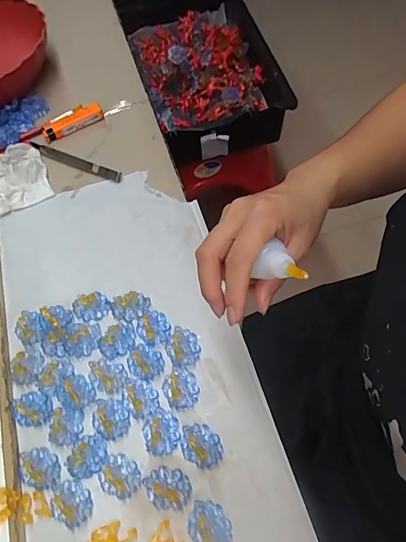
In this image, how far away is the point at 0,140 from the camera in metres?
0.52

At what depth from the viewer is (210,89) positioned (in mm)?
821

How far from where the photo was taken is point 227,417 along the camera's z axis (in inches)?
12.99

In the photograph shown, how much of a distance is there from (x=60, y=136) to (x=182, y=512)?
461 mm

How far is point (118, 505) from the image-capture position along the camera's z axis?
0.30m

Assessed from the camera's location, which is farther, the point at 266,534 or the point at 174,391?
the point at 174,391

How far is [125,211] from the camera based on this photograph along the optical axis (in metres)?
0.46

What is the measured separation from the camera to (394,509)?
0.37m

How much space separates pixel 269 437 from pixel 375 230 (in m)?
0.34

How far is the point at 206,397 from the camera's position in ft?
1.11

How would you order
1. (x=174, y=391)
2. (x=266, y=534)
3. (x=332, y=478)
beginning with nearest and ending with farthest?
1. (x=266, y=534)
2. (x=174, y=391)
3. (x=332, y=478)

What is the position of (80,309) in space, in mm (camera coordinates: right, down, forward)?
(-123, 40, 390)

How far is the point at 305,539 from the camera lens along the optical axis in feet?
0.91

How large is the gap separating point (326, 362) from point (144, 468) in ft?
0.77

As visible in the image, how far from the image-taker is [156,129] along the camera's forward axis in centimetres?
51.5

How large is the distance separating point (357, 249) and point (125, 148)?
0.33 meters

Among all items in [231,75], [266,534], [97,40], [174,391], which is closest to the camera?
[266,534]

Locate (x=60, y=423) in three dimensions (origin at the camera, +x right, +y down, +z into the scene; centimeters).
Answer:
(-12.5, 13.5, 33.0)

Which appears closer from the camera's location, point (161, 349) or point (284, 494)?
point (284, 494)

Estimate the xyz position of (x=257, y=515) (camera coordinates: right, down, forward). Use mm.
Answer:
(42, 188, 287)

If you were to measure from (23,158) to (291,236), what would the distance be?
37.3 cm

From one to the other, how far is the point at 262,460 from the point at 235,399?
0.05 meters
